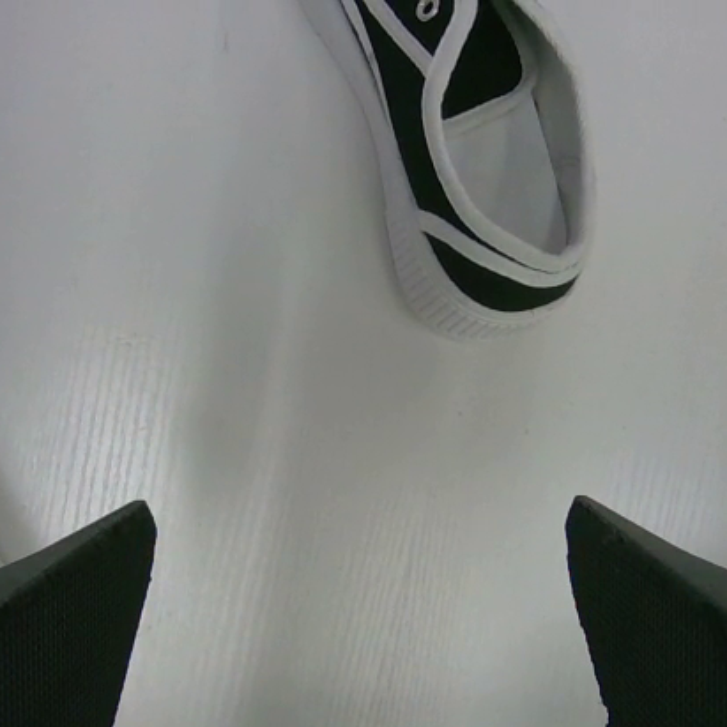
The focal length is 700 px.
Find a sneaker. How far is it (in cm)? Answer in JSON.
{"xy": [448, 57], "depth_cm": 22.1}
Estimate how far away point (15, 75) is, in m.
0.280
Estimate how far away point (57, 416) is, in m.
0.290
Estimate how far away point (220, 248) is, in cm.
30.0
